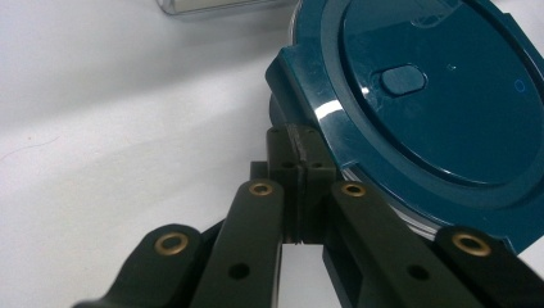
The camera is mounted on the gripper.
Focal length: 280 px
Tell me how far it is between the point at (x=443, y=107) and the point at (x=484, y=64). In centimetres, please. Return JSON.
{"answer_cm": 2.9}

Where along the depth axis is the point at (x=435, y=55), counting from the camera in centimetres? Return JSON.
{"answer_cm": 12.1}

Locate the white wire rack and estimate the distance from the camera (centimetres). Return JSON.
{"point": null, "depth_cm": null}

